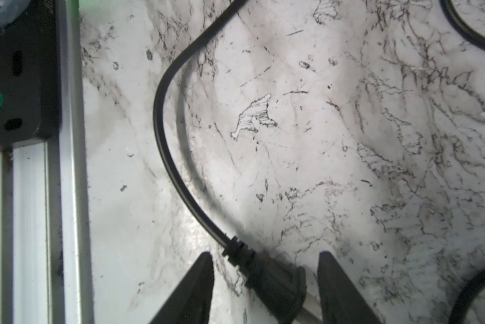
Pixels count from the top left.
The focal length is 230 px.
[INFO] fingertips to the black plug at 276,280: 0.6 in
